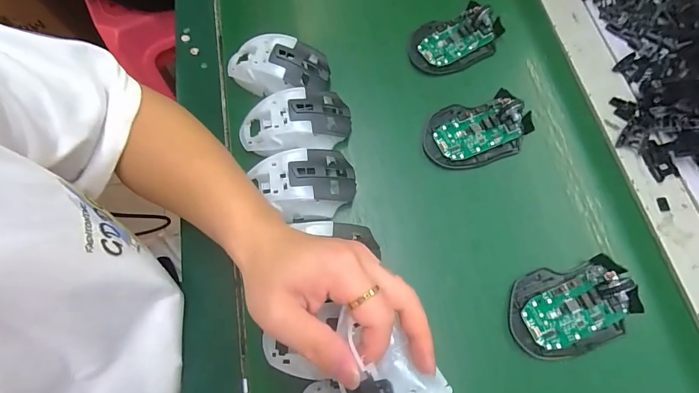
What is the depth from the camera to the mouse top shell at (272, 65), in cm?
40.6
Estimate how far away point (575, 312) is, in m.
0.31
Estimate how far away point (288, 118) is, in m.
0.37
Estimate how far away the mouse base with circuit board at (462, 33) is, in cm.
43.0
